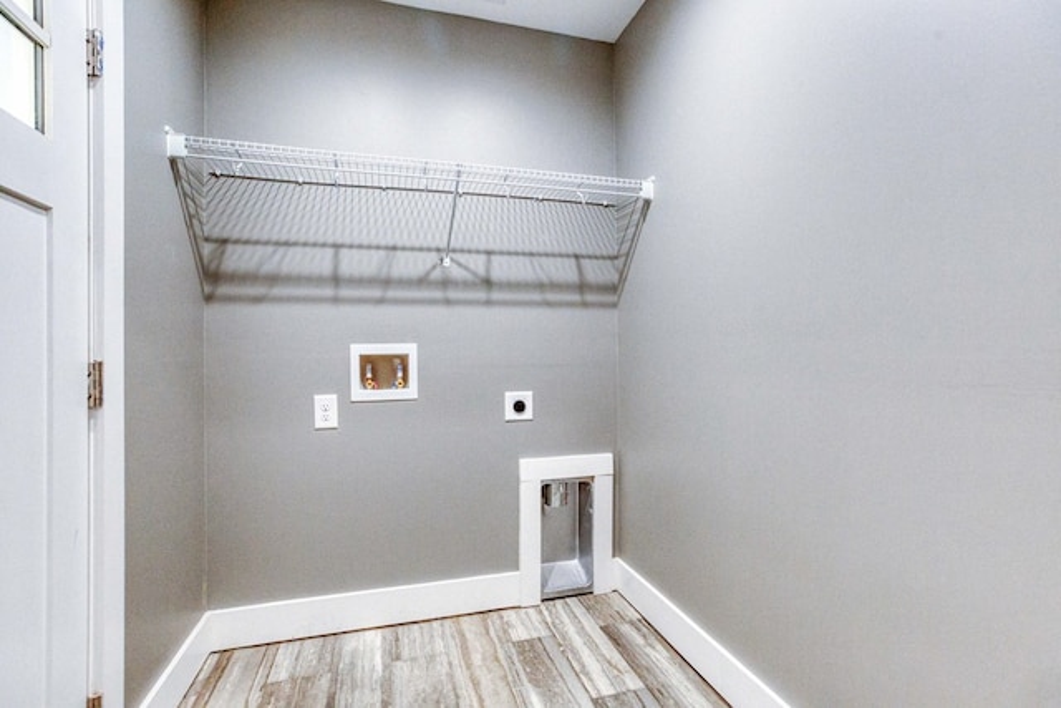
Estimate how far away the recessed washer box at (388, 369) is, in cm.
194.2
